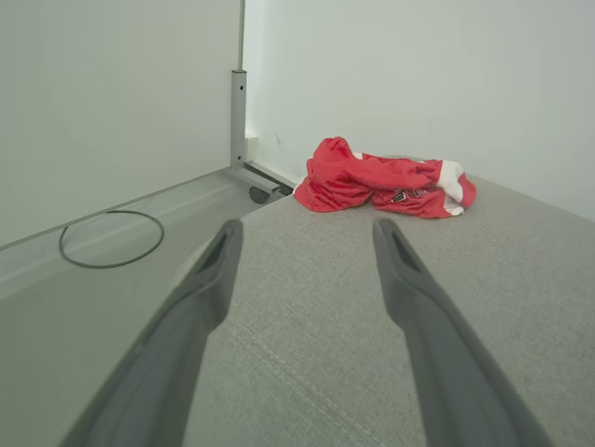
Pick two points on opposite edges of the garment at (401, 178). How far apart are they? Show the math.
True size ≈ 21.3 cm
Edge pixels: (307, 173), (471, 182)
Apparent size = sqrt((471 - 307)^2 + (182 - 173)^2) = 164 px
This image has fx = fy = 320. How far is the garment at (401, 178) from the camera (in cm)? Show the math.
Distance = focal length * true size / apparent size = 320 * 21.3 / 164 = 41.6 cm
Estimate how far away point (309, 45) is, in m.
0.841
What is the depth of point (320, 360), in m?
0.238
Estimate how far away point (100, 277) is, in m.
0.687
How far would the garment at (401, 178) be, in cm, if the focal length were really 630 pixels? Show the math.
Distance = focal length * true size / apparent size = 630 * 21.3 / 164 = 81.8 cm
